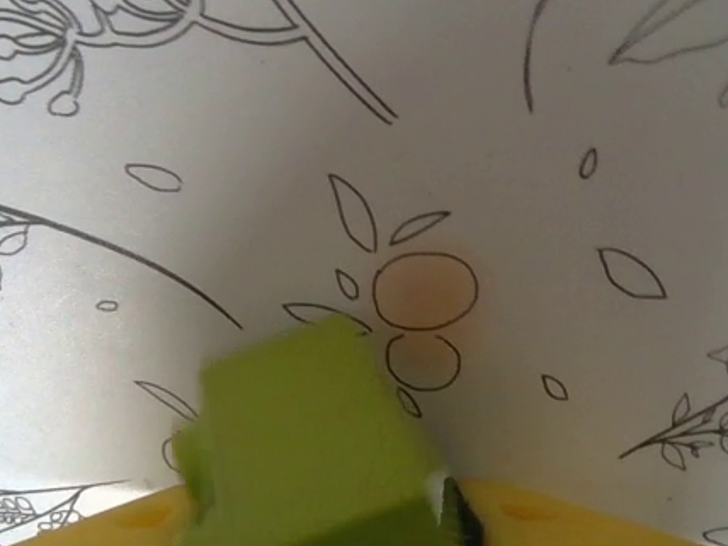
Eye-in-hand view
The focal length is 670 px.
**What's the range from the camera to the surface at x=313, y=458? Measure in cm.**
Roughly 7.1 cm from the viewpoint.

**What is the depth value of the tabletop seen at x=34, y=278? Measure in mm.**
About 85 mm from the camera.

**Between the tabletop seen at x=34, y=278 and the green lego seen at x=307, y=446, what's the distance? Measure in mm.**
I get 43 mm.

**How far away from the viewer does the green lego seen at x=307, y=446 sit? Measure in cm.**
I'd estimate 7.2 cm.

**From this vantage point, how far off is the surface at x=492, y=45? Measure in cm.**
Approximately 7.0 cm.

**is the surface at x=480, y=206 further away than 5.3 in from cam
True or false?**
False

